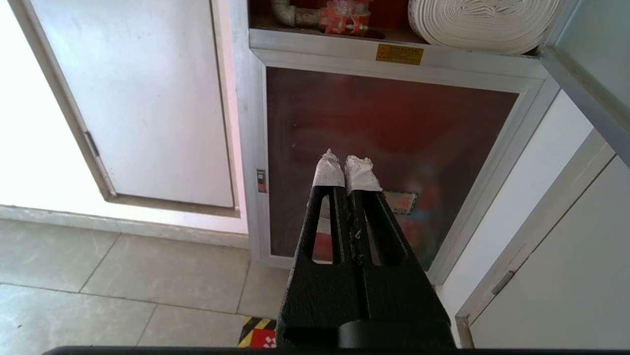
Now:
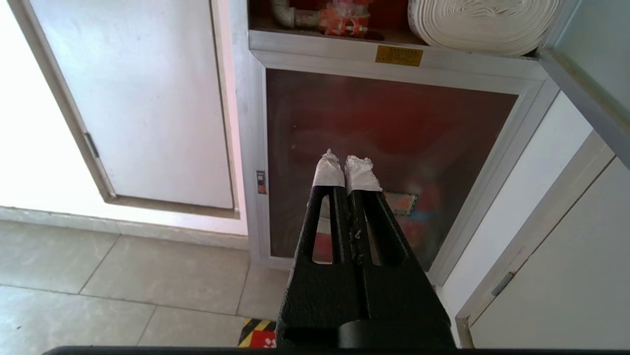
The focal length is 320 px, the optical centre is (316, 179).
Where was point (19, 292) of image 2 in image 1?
[20, 290]
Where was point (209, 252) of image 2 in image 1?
[209, 250]
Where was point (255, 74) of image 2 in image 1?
[255, 72]
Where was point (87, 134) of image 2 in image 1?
[88, 133]
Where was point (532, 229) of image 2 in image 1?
[533, 228]
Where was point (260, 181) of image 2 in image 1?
[260, 180]
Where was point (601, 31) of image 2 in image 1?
[602, 30]
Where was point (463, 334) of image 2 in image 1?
[463, 333]
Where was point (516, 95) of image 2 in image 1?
[516, 94]
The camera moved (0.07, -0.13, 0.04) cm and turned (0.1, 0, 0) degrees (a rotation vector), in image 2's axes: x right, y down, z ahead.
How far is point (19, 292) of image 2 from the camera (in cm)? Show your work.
Match in image 1: (20, 290)
Lens distortion: small
Without the rotation = (20, 290) rotated by (-0.1, 0, 0) degrees = (20, 291)
Disparity in x = 20 − 19 = 1 px, too small to triangulate
Depth by eye ≈ 117.8 cm
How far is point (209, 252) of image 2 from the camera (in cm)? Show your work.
Match in image 1: (209, 250)
Lens distortion: small
Without the rotation = (209, 250) rotated by (-0.1, 0, 0) degrees = (209, 251)
Disparity in y = 251 − 252 = -1 px, too small to triangulate
Depth by eye ≈ 139.3 cm
